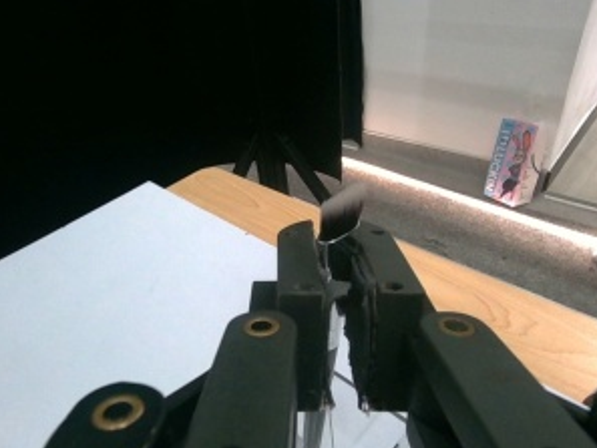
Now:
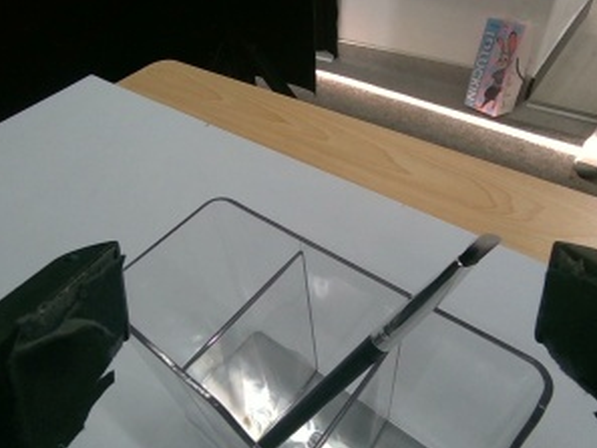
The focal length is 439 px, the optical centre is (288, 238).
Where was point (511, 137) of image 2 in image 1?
[530, 227]
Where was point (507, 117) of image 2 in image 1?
[526, 207]
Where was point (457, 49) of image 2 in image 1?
[475, 142]
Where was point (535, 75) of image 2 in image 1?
[551, 169]
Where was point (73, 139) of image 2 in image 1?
[133, 241]
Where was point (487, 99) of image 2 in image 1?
[505, 190]
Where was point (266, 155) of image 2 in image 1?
hidden
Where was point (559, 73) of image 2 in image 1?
[576, 166]
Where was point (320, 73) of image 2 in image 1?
[346, 160]
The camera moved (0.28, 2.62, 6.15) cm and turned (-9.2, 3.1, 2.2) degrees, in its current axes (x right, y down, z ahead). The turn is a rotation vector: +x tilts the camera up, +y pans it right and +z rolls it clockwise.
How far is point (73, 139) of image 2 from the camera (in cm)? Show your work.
Same point in image 1: (133, 241)
Lens distortion: small
With the camera's turn undone = (133, 241) rotated by (9.2, -3.1, -2.2) degrees = (103, 176)
Parallax in y = 176 - 139 = 37 px
Pixels from centre = 176 - 238 = -62 px
Depth = (focal length * move down - pixels from centre * move ahead) / parallax = (439 * 2.62 - (-62) * 6.15) / 37 = (1150.18 - (-381.3)) / 37 = 1531.48 / 37 = 41.4 cm
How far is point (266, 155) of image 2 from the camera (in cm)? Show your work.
Same point in image 1: hidden, so can't triangulate
Estimated depth ≈ 36.2 cm
